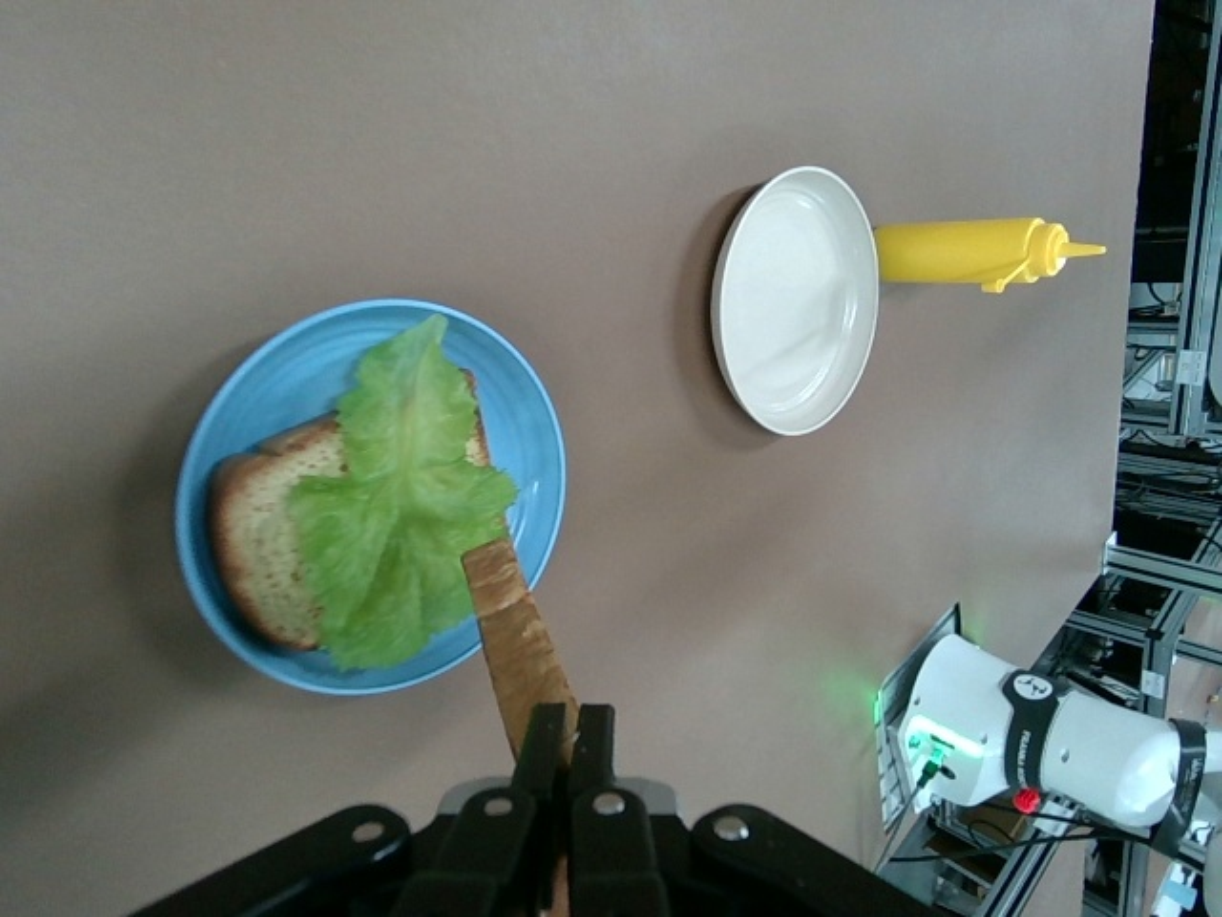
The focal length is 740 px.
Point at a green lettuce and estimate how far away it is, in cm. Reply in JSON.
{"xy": [388, 530], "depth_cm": 35.3}
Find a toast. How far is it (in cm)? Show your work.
Pixel: (252, 530)
Edges: (254, 628), (286, 432)
Span in the image = √((286 − 254)² + (628 − 432)²) = 199 px
Actual span ≈ 9.1 cm
Distance from the camera = focal length × actual span ÷ span in the image = 740 × 9.1 ÷ 199 = 33.8 cm
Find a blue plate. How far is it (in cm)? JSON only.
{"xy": [294, 377], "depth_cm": 34.6}
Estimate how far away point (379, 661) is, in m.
0.367
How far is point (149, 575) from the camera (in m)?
0.327
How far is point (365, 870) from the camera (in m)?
0.103
